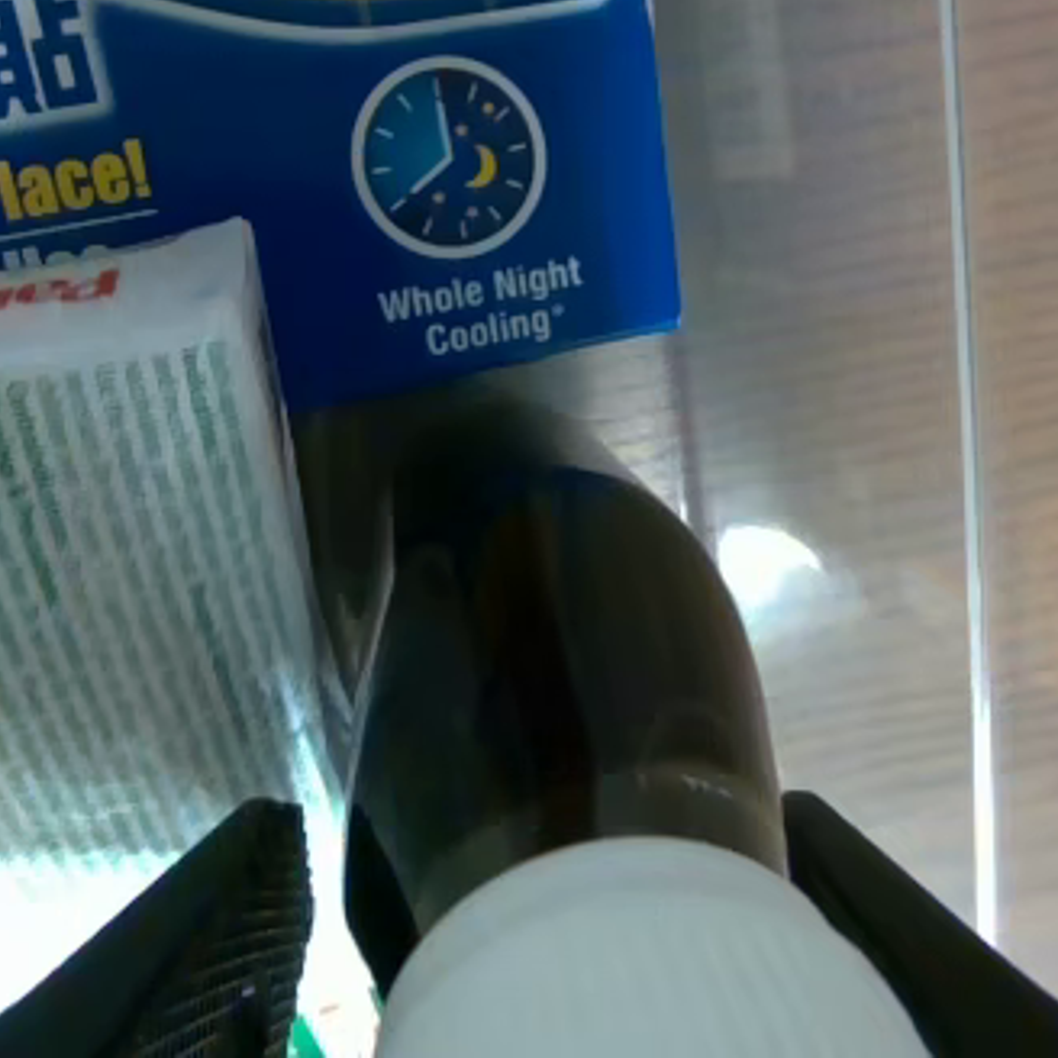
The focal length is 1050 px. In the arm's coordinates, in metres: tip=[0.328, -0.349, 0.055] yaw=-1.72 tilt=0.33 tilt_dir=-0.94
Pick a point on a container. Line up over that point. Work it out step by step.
Container: pixel (1020, 417)
Spot straight below the gripper: (397, 608)
Offset right in the picture ~ 0.102 m
Offset up in the picture ~ 0.026 m
Picture right, in the arm's axes = (cos(yaw), sin(yaw)) = (cos(-1.72), sin(-1.72)) = (-0.149, -0.989)
Picture up, in the arm's axes = (-sin(yaw), cos(yaw)) = (0.989, -0.149)
Move = offset right * picture right + offset up * picture up = 0.102 * (-0.149, -0.989) + 0.026 * (0.989, -0.149) = (0.011, -0.105) m
Target = tip + move = (0.328, -0.349) + (0.011, -0.105) = (0.339, -0.454) m
Distance to move = sqrt(0.011**2 + (-0.105)**2) = 0.106 m
Already lined up (within 0.02 m)? 0.106 >= 0.02, so no
